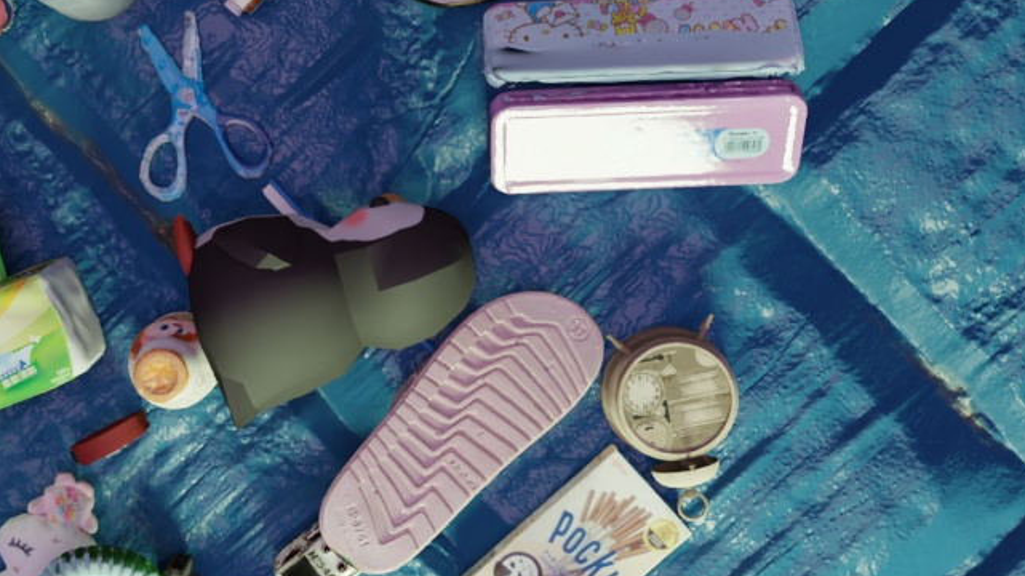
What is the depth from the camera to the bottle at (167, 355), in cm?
99.8
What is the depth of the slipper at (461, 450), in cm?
101.8
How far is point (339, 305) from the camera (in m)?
0.890
